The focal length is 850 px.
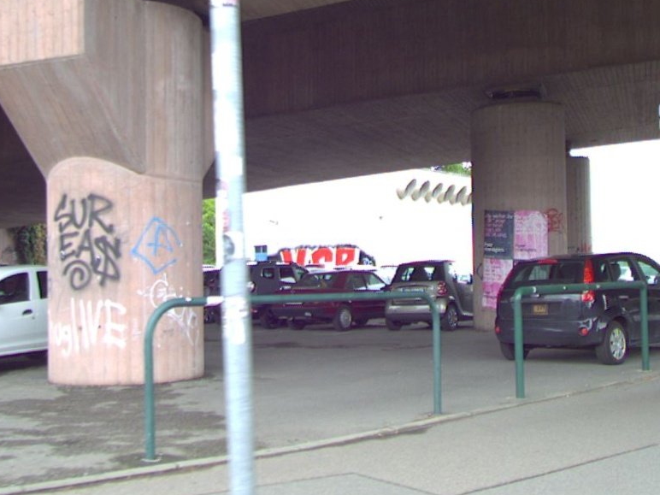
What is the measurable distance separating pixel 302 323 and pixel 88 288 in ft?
37.0

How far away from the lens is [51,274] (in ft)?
33.7

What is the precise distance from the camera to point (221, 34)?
2537 millimetres

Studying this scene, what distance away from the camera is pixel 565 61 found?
18.0m

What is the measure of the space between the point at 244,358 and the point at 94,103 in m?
4.99

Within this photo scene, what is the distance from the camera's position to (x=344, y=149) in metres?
25.1

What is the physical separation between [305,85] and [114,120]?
426 inches

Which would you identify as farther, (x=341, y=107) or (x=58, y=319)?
(x=341, y=107)

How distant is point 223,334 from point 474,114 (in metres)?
7.22

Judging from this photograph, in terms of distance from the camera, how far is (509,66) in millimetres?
18287

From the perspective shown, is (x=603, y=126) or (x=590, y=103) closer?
(x=590, y=103)

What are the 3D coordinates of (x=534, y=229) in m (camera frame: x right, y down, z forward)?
(4.19, -0.35, 18.14)

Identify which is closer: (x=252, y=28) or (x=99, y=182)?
(x=252, y=28)

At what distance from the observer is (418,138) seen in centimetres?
2411

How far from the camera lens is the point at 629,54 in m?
17.6

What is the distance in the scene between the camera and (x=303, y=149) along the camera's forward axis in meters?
24.7

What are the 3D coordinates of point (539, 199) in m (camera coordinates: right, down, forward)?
(4.30, -0.96, 18.15)

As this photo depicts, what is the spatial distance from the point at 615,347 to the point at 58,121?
7417 millimetres

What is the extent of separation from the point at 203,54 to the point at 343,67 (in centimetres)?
896

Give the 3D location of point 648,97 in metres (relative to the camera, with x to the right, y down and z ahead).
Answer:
(7.48, -3.43, 21.04)

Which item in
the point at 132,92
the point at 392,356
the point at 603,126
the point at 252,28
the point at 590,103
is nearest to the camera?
the point at 252,28

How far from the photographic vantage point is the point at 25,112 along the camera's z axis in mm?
9667

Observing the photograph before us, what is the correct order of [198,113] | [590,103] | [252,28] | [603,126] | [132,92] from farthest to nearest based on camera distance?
[603,126] → [590,103] → [198,113] → [132,92] → [252,28]
